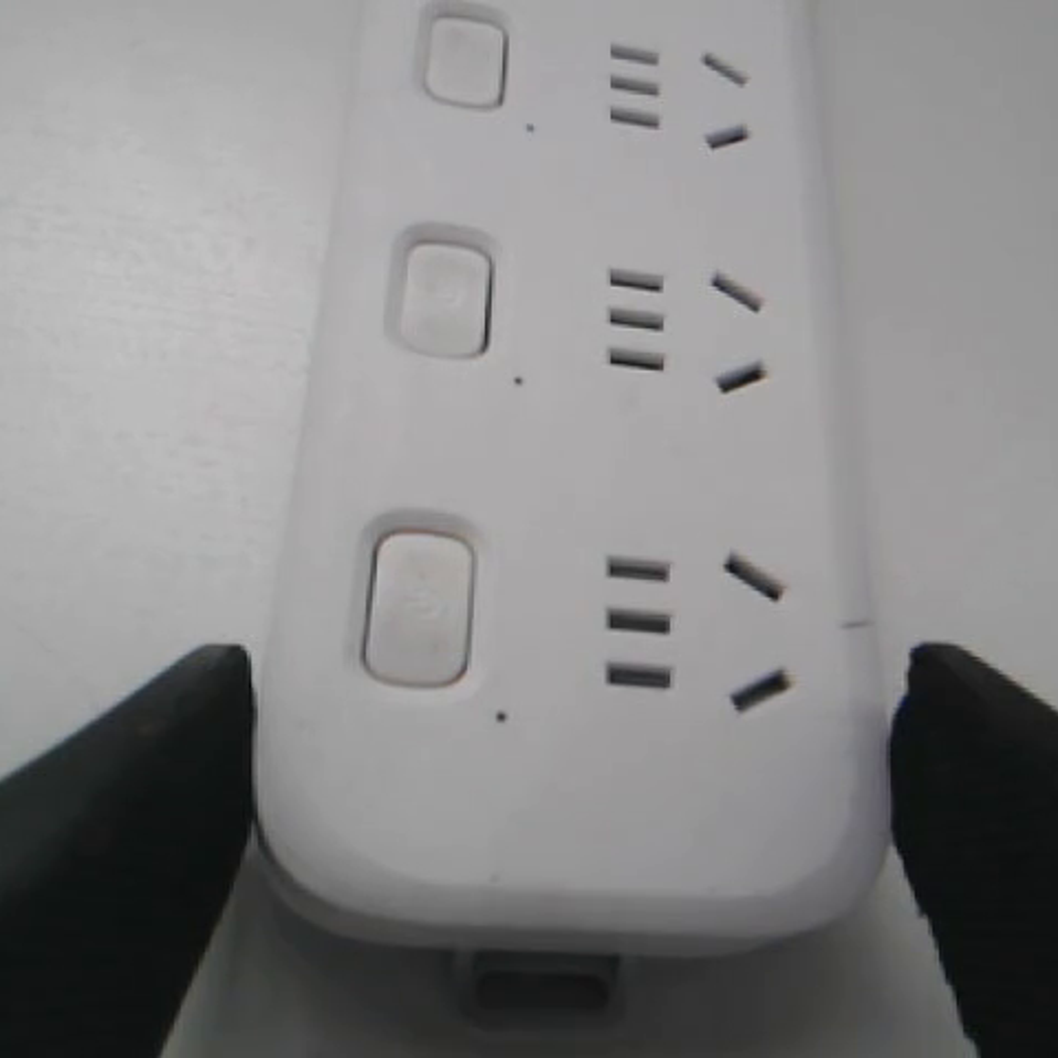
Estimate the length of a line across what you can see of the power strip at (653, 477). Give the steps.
Actual span ≈ 6.7 cm
Edge pixels: (296, 477), (849, 477)
Apparent span = 849 − 296 = 553 px
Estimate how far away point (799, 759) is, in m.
0.109
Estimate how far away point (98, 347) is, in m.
0.158
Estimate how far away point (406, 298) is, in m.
0.135
